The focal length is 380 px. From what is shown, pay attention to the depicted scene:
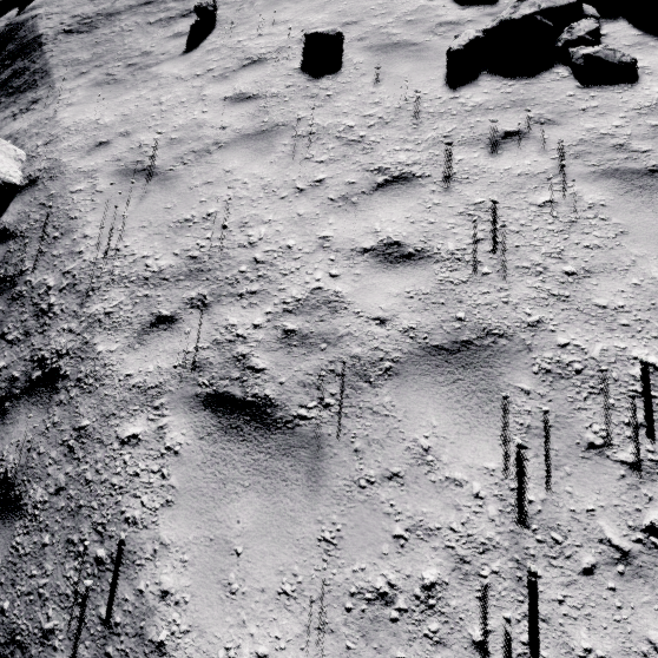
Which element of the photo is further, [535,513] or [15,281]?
[15,281]

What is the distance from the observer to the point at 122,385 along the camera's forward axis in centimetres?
337

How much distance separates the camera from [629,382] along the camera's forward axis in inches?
105

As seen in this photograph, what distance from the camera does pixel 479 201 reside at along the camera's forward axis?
375 centimetres

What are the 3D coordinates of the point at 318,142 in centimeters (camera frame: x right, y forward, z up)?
(-13, 479, 241)

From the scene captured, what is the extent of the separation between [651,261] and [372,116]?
3504 millimetres

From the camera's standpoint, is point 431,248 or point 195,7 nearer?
point 431,248

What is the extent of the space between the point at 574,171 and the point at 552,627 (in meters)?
3.76

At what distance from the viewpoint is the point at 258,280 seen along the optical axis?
12.2 feet

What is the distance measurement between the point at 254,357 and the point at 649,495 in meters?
2.85

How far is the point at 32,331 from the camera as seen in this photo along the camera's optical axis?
4189 millimetres

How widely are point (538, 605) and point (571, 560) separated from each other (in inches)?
12.6

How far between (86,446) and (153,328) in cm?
115

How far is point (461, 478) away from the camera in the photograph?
255cm

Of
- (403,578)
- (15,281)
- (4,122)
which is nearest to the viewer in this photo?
(403,578)

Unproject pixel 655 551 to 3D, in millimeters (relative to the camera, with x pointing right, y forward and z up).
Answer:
(1863, 2225, -1270)

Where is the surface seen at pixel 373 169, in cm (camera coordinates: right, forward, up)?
(50, 431, 184)

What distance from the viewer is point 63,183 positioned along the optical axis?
18.1 feet

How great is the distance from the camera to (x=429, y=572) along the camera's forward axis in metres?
2.33

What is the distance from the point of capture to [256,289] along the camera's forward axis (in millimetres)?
3671

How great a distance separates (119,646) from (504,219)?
174 inches

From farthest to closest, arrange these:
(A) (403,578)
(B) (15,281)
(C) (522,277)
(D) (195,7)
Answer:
1. (D) (195,7)
2. (B) (15,281)
3. (C) (522,277)
4. (A) (403,578)

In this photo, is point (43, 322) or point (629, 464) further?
point (43, 322)
